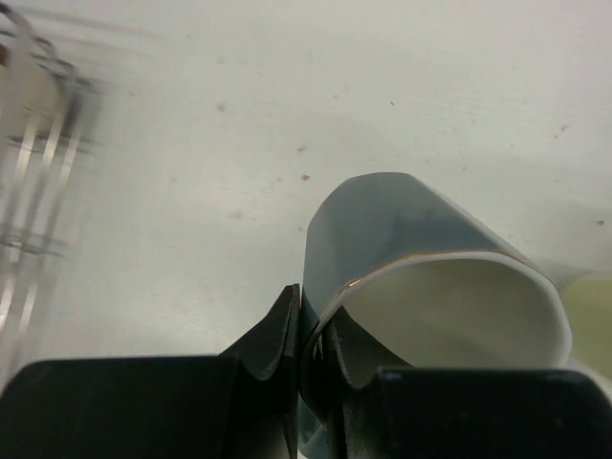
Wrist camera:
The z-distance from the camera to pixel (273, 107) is 35 cm.
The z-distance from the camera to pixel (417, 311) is 17 cm.
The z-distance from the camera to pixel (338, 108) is 34 cm.
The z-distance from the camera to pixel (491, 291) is 16 cm.
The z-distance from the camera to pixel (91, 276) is 37 cm.
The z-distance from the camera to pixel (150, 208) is 36 cm.
